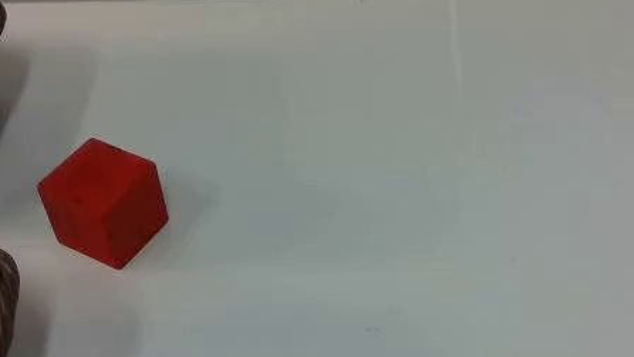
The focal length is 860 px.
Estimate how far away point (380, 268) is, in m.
0.519
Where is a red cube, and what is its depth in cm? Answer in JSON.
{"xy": [101, 195], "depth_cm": 49.9}
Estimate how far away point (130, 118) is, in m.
0.619
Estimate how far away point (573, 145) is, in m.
0.585
